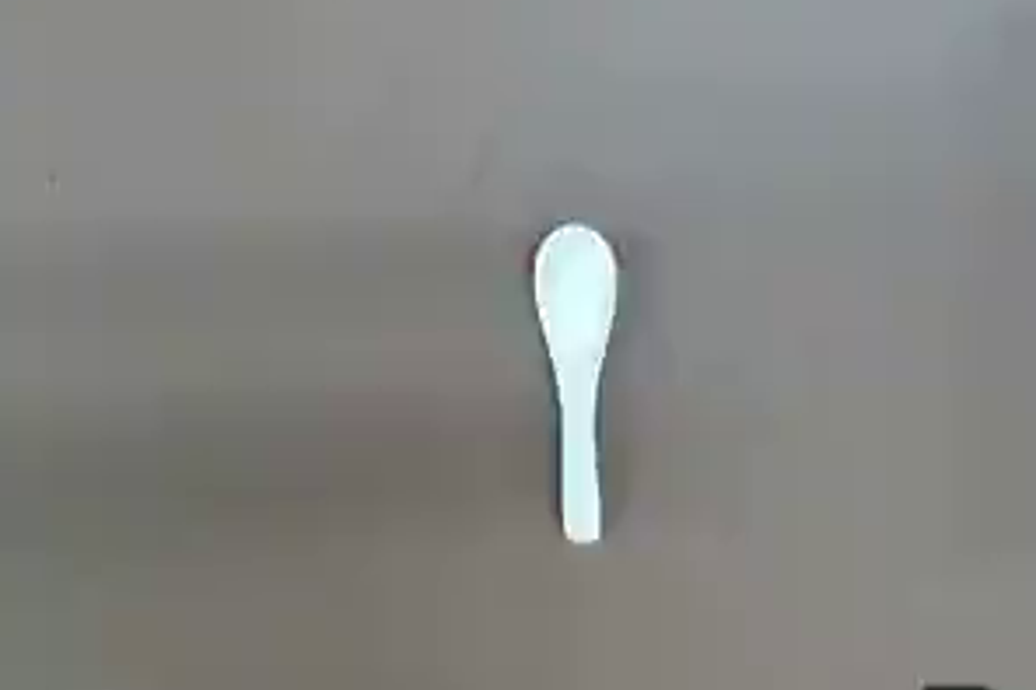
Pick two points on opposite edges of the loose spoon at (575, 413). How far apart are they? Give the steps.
Actual size ≈ 14.5 cm
Edges: (575, 225), (575, 541)
Size in the image = 541 - 225 = 316 px
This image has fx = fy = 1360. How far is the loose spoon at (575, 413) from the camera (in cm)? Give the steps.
Distance = focal length · actual size / size in the image = 1360 · 14.5 / 316 = 62.4 cm
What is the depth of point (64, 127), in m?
0.60
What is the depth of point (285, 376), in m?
0.61
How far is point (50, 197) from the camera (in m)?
0.61
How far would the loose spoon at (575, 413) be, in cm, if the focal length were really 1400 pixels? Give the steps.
Distance = focal length · actual size / size in the image = 1400 · 14.5 / 316 = 64.2 cm
